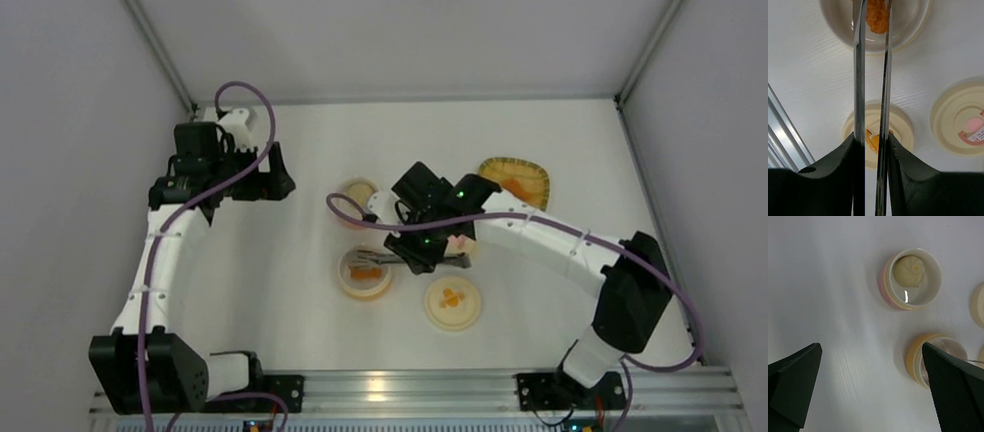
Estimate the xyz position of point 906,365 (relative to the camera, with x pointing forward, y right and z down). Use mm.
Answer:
(377, 64, 88)

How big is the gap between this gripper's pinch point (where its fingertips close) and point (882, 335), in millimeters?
214

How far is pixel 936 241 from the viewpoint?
1.289 feet

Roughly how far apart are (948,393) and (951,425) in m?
0.017

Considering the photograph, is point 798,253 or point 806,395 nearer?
point 806,395

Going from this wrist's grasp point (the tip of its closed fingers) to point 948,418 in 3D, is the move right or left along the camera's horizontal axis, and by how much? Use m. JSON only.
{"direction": "right", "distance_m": 0.046}

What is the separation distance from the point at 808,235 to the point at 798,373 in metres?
0.302

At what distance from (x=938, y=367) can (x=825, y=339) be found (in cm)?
25.8

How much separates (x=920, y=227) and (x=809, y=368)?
1.254ft

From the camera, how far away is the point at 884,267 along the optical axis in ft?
1.081

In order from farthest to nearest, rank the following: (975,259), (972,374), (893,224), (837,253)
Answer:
(975,259) → (893,224) → (837,253) → (972,374)

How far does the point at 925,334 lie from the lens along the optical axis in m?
0.389

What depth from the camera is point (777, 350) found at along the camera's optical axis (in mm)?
309

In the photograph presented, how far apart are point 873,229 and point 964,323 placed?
0.958 feet

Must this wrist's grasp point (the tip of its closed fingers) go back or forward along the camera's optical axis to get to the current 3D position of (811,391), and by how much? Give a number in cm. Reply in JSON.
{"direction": "back", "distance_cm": 2.1}

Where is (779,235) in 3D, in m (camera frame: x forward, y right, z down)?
(0.307, -0.174, -0.161)

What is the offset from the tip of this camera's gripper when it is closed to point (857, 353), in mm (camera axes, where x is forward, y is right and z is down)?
(200, -32, 38)

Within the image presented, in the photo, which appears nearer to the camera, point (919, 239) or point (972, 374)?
point (972, 374)

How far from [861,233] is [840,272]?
0.090 metres

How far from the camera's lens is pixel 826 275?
33.0 centimetres

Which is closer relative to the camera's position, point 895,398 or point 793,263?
point 793,263

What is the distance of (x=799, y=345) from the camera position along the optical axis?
31.9cm

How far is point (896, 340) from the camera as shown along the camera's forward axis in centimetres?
37.1

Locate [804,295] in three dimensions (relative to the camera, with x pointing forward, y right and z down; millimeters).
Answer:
(320, -133, -52)

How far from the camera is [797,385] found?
104 millimetres

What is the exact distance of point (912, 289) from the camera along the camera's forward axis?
14.34 inches

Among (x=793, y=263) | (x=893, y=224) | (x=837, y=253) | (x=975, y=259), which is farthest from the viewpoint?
(x=975, y=259)
